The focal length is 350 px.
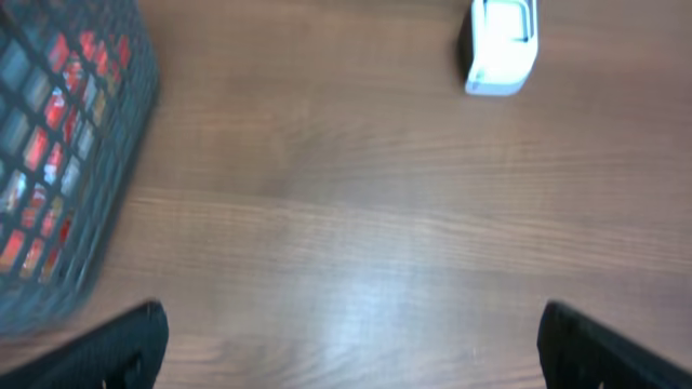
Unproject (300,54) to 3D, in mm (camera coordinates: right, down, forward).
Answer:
(-71, -212, 526)

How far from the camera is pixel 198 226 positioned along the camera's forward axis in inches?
16.11

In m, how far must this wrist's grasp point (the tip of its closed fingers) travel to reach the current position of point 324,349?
0.30

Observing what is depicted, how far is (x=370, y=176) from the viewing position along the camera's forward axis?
45.5 centimetres

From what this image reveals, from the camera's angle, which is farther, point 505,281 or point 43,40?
point 505,281

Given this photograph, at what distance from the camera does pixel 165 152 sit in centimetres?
44.2

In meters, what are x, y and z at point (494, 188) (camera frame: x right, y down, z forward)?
(0.196, -0.009, 0.465)

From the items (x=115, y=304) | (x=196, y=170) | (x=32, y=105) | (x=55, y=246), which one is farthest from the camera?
(x=196, y=170)

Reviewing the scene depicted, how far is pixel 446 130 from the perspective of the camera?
495mm

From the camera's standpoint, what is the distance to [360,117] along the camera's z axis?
0.49m

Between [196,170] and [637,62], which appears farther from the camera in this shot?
[637,62]

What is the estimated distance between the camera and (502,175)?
47.4 cm

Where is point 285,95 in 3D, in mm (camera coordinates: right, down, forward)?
(-86, -141, 493)

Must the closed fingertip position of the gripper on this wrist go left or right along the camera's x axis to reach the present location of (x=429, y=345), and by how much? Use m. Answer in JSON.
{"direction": "right", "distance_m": 0.091}

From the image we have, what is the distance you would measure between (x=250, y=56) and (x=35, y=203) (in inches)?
13.56

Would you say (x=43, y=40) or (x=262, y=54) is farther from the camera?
(x=262, y=54)

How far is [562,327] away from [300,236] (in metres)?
0.35

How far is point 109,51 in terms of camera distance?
32.9cm

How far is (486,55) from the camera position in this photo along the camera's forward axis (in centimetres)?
47.9

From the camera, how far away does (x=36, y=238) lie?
0.872 ft

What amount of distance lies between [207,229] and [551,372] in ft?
1.27

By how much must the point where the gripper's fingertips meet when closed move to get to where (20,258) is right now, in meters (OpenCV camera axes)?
(-0.238, 0.012, 0.159)

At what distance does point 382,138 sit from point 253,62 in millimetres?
222

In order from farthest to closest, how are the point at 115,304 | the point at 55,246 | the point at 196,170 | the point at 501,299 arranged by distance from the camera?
1. the point at 196,170
2. the point at 501,299
3. the point at 115,304
4. the point at 55,246

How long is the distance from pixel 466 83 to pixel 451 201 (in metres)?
0.19

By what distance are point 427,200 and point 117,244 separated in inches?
14.54

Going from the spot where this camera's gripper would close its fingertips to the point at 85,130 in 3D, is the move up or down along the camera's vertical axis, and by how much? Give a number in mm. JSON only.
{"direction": "up", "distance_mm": 91}
